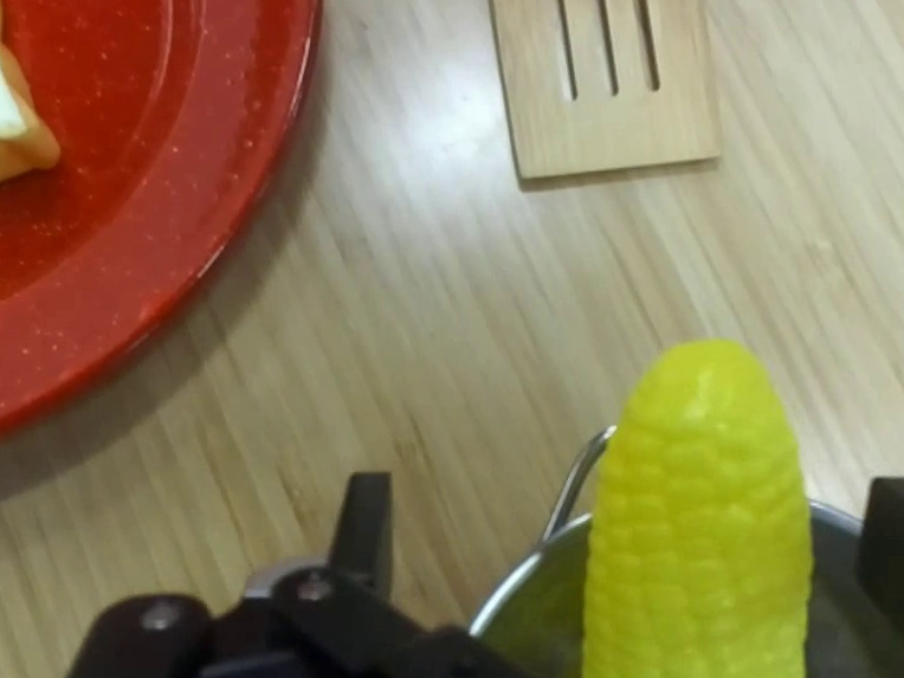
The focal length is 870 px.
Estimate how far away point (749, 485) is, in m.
0.141
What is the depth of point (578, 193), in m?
0.245
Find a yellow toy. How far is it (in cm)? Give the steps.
Location: (703, 525)
Edges: (592, 517), (810, 528)
Apparent span = √((810 − 592)² + (528 − 517)²) = 218 px
True span ≈ 3.7 cm
Distance from the camera = focal length × true span / apparent span = 870 × 3.7 / 218 = 14.8 cm
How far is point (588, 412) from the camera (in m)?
0.237
